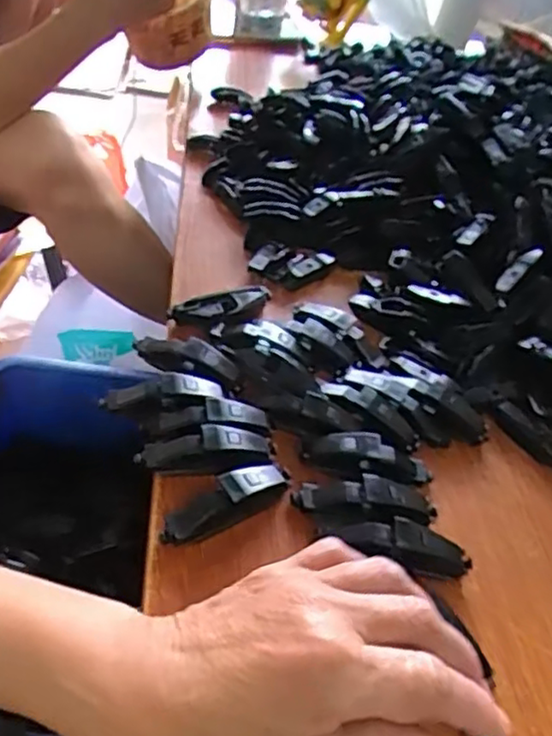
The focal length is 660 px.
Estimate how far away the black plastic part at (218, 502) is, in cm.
36.2
